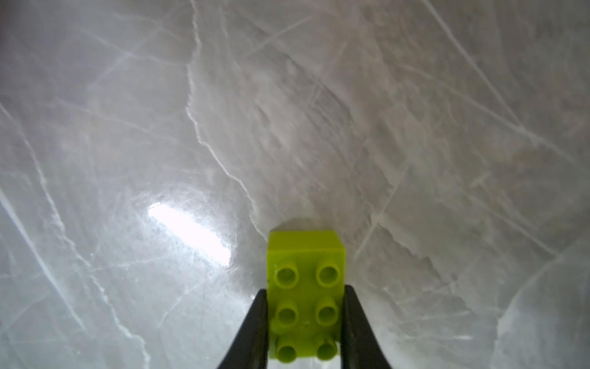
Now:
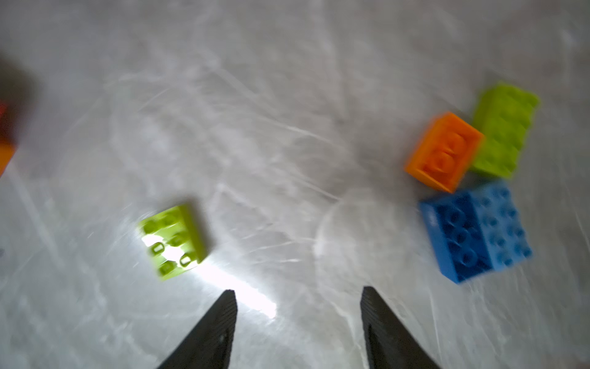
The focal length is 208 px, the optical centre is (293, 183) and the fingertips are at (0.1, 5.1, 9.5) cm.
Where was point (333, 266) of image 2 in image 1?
[518, 348]
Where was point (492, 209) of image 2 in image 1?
out of view
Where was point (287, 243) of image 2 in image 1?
[463, 313]
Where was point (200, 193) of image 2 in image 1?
[341, 227]
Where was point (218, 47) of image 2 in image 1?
out of view
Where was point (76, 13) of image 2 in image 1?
out of view
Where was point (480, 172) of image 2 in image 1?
out of view
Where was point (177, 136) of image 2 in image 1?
[315, 121]
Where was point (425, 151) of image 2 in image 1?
out of view
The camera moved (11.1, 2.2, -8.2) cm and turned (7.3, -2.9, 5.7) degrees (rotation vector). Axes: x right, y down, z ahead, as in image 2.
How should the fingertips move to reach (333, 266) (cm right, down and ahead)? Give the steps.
Same point in image 1: (518, 348)
Lens distortion: small
Without the rotation = (518, 348) rotated by (-7.3, 2.9, -5.7) degrees = (592, 380)
Parallax in x = 592 - 333 = 259 px
Pixels from centre = 592 - 293 = 299 px
Depth = (focal length · move right - pixels from centre · move ahead) / parallax = (208 · 11.1 - 299 · (-8.2)) / 259 = (2308.8 - (-2451.8)) / 259 = 4760.6 / 259 = 18.4 cm
Right of the camera ≈ 3.6 cm
Down from the camera ≈ 6.9 cm
Offset = (right, down, depth) - fingertips = (3.6, 6.9, 18.4) - (0.1, 5.1, 9.5) = (3.5, 1.8, 8.9) cm
Would closing now pinch that exact spot? no
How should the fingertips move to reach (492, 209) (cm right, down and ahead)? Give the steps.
Same point in image 1: out of view, so can't triangulate
Depth by eye ≈ 16.4 cm
Right of the camera ≈ 15.8 cm
Down from the camera ≈ 1.9 cm
Offset = (right, down, depth) - fingertips = (15.8, 1.9, 16.4) - (0.1, 5.1, 9.5) = (15.7, -3.2, 6.9) cm
Would closing now pinch that exact spot? no
